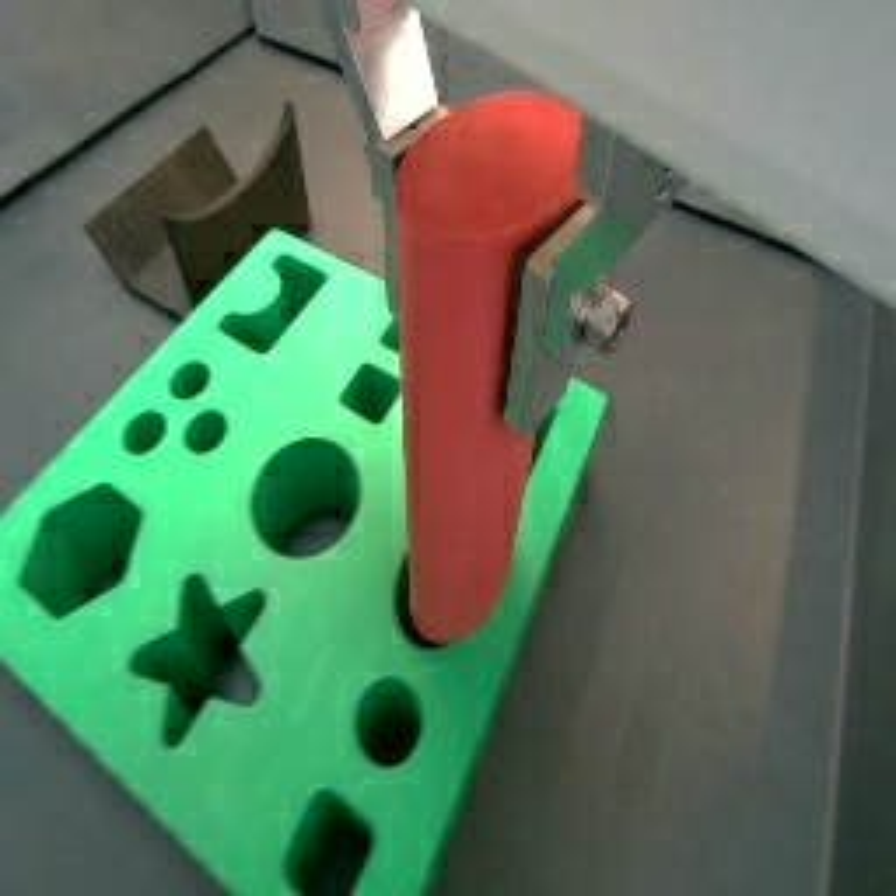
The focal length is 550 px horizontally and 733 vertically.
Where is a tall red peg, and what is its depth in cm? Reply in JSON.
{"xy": [467, 351], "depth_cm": 12.8}
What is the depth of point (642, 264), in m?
0.42
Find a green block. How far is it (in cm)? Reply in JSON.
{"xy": [260, 561], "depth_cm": 24.6}
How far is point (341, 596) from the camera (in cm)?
23.9
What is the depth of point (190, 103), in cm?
53.8
